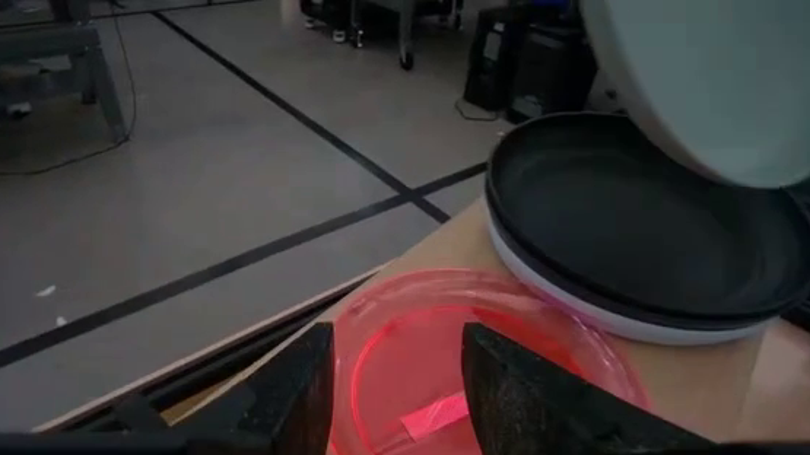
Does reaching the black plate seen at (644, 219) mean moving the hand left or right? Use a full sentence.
From the hand's current position, the black plate seen at (644, 219) is to the right.

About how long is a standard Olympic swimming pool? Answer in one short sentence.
A standard Olympic swimming pool is 50 metres long.

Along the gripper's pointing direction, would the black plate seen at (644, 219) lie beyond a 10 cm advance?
yes

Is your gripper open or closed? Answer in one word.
Open

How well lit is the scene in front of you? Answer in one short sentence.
The scene is rather dim, especially in the background.

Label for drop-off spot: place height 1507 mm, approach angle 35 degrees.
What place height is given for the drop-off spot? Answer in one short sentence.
The place height is 1507 mm.

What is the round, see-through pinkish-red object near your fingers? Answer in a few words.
A translucent plastic plate or lid

